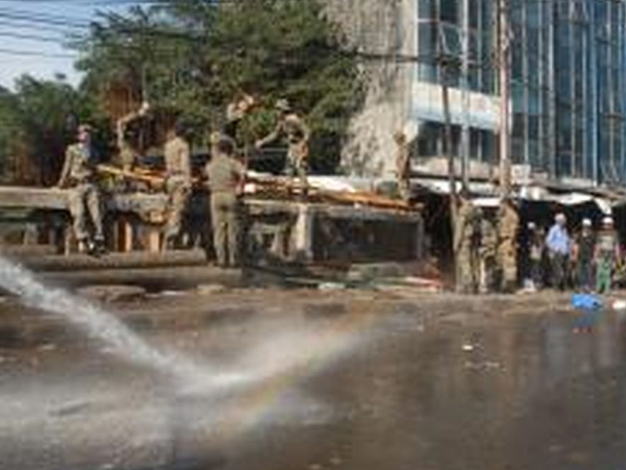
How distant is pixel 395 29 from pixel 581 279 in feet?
47.3

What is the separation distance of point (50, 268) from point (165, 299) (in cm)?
162

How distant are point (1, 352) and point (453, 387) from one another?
4.71 m

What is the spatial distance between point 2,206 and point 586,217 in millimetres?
21632

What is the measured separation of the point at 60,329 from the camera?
12588 mm

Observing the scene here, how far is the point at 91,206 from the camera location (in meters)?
16.7

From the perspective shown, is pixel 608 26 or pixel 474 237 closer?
pixel 474 237

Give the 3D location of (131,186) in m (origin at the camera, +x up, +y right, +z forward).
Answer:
(0.86, -3.22, 19.76)

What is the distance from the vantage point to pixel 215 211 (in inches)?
670

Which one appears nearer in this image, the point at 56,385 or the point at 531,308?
the point at 56,385

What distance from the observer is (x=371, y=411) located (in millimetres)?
8139

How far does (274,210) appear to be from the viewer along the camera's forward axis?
20653mm

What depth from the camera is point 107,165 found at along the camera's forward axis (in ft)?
70.4

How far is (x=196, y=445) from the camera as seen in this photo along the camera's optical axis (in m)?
6.92

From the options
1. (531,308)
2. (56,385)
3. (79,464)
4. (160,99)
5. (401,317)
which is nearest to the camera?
(79,464)

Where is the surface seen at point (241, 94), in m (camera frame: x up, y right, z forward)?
(4.16, -2.12, 32.77)

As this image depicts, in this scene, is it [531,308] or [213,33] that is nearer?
[531,308]

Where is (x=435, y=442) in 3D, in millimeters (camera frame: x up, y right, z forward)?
(-1326, 782, 7097)

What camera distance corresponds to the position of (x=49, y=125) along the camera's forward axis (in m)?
39.0

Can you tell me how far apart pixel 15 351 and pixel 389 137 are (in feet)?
88.6

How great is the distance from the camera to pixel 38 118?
1560 inches

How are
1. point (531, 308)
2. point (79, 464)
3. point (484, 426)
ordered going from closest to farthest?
1. point (79, 464)
2. point (484, 426)
3. point (531, 308)

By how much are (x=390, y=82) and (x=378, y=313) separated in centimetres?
2273
